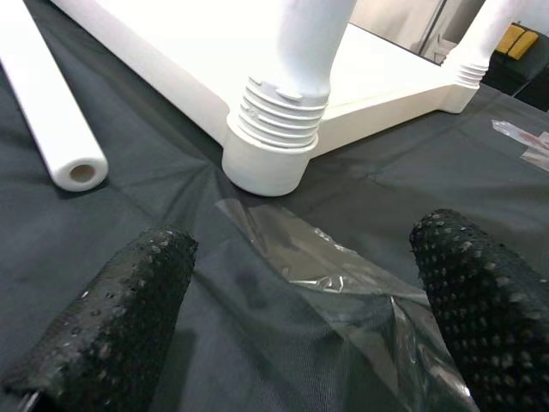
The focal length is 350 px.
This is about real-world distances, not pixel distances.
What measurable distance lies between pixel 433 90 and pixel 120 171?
35.0cm

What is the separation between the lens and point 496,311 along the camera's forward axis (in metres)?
0.066

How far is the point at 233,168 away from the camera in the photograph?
21.7 centimetres

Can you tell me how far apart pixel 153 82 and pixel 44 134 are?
119 mm

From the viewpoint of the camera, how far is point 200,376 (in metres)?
0.128

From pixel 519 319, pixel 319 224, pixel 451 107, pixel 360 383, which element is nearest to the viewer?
pixel 519 319

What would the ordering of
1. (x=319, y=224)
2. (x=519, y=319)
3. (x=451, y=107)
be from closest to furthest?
1. (x=519, y=319)
2. (x=319, y=224)
3. (x=451, y=107)

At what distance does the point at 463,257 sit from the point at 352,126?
23.4 centimetres

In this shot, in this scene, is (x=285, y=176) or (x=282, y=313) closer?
(x=282, y=313)

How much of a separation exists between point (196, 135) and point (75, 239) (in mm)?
119

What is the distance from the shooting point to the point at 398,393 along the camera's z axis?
0.143 meters

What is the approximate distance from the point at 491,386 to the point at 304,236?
13.9 centimetres

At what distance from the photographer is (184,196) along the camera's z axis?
196 millimetres

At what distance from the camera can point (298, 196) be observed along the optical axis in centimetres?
23.1

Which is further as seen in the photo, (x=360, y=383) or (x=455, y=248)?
(x=360, y=383)

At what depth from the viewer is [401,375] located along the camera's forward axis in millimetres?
150

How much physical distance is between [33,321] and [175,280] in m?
0.078

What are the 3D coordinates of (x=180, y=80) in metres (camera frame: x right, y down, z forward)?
(-0.072, -0.093, 0.259)

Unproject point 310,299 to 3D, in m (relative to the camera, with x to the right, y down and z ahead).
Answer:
(0.016, 0.045, 0.166)

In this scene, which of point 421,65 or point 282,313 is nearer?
point 282,313

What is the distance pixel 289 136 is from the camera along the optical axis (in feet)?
0.646

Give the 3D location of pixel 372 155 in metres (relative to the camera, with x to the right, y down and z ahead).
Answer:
(0.085, -0.043, 0.308)

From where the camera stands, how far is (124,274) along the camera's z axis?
7.0cm
